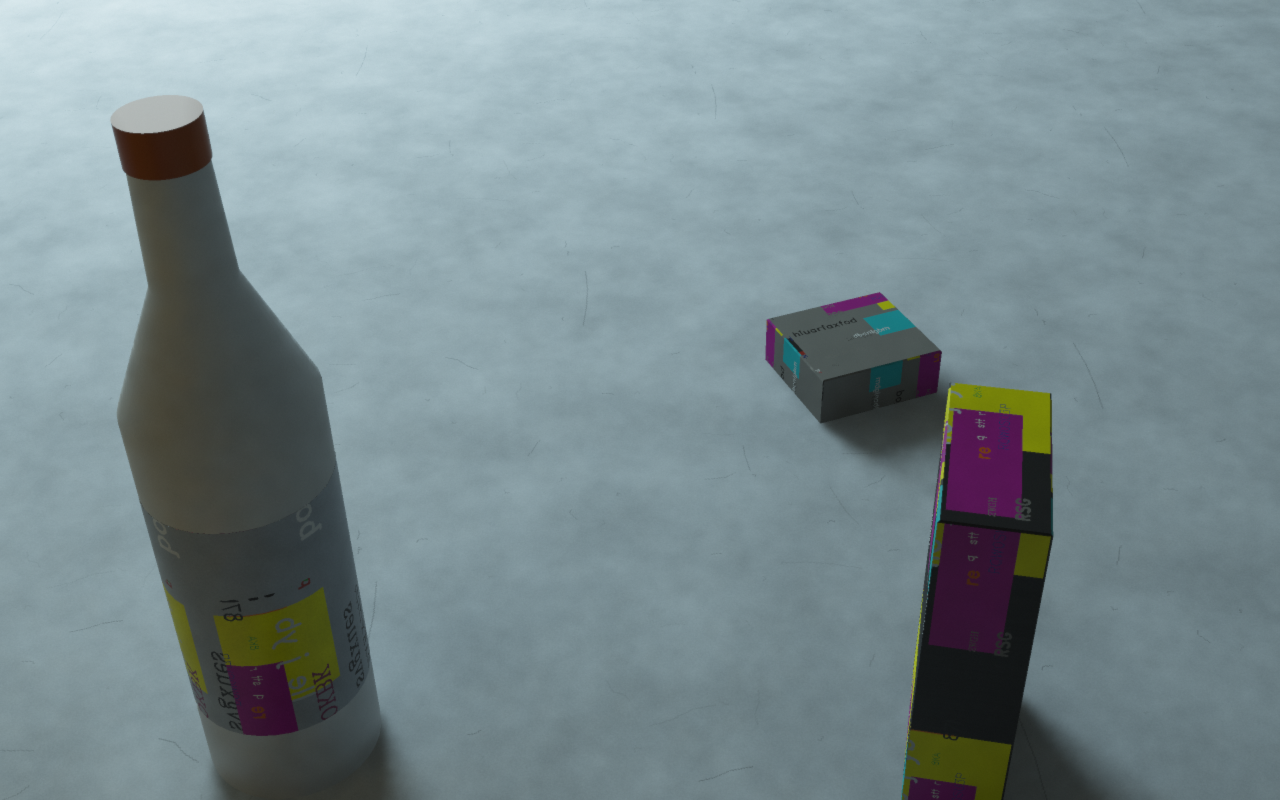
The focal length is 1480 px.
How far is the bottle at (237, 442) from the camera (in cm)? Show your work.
Actual size ≈ 7.3 cm
Edge pixels: (132, 472), (328, 418)
Apparent size = √((328 - 132)² + (472 - 418)²) = 203 px
Depth = focal length · actual size / apparent size = 1480 · 7.3 / 203 = 53.2 cm
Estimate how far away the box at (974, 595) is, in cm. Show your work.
Actual size ≈ 4.2 cm
Edge pixels: (923, 589), (1039, 604)
Apparent size = √((1039 - 923)² + (604 - 589)²) = 117 px
Depth = focal length · actual size / apparent size = 1480 · 4.2 / 117 = 53.1 cm
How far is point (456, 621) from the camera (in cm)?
72.1
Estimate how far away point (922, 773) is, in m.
0.60
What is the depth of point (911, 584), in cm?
73.7
